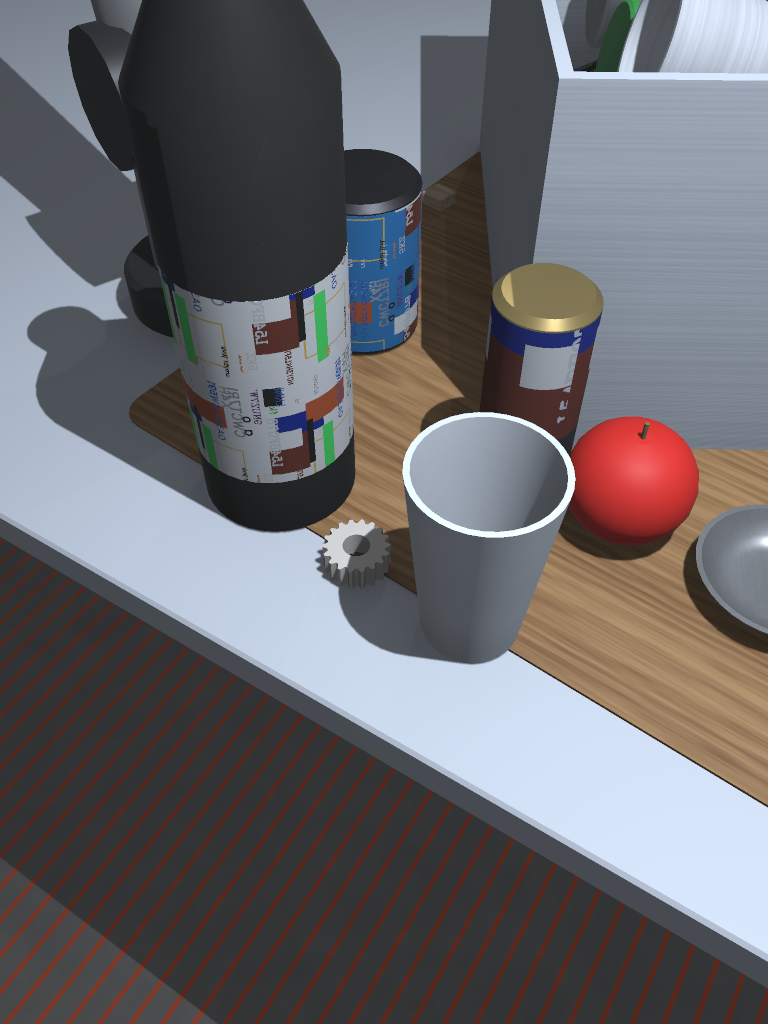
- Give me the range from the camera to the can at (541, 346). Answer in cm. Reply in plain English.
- Estimated at 42.3 cm.
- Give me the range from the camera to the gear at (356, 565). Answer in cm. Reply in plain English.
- Estimated at 47.2 cm.
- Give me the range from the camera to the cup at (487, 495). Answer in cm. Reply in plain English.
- Estimated at 43.7 cm.
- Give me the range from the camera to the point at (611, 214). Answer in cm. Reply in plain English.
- Estimated at 43.3 cm.
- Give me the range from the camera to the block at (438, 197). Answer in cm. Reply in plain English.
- Estimated at 71.6 cm.
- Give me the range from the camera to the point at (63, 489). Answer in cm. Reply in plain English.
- Estimated at 53.1 cm.
